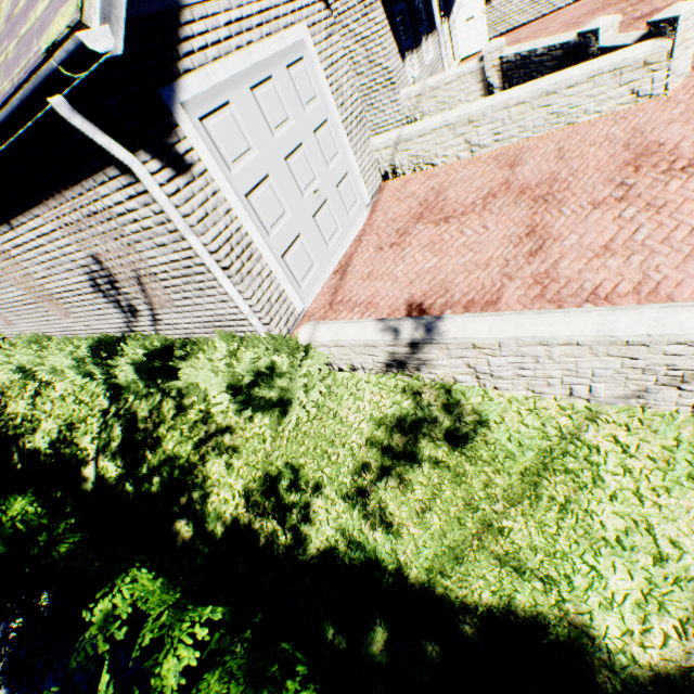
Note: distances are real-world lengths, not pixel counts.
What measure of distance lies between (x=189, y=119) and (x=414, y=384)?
3931mm

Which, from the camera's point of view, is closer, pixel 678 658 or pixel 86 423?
pixel 678 658

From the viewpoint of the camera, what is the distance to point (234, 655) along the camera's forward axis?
2369 mm

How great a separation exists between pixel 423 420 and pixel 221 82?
468 centimetres

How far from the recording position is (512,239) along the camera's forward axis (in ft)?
16.6

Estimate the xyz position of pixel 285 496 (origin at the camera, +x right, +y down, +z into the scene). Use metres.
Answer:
(-0.73, 1.78, 4.14)

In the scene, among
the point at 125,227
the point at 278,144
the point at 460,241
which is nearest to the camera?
the point at 125,227

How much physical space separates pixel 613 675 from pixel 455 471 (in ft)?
5.72

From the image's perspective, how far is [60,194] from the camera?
424 centimetres

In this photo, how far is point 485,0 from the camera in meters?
13.8

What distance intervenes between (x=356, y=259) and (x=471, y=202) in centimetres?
223

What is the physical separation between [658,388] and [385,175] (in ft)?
21.3

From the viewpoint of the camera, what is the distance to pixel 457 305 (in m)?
4.79

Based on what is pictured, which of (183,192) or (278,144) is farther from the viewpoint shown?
(278,144)

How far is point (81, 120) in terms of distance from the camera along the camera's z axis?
2.93 meters

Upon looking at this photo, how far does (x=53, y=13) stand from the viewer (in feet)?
8.41

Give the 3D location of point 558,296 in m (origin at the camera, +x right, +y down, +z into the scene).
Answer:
(2.57, -0.61, 4.21)

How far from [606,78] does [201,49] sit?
19.4 ft

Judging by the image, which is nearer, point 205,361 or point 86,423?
point 205,361

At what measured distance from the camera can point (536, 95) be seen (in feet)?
19.1

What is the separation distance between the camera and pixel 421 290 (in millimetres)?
5297

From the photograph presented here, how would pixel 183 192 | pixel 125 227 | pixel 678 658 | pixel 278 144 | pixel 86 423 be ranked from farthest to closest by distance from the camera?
pixel 86 423, pixel 278 144, pixel 125 227, pixel 183 192, pixel 678 658

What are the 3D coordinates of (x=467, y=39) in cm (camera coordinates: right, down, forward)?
(474, -1205, 1360)
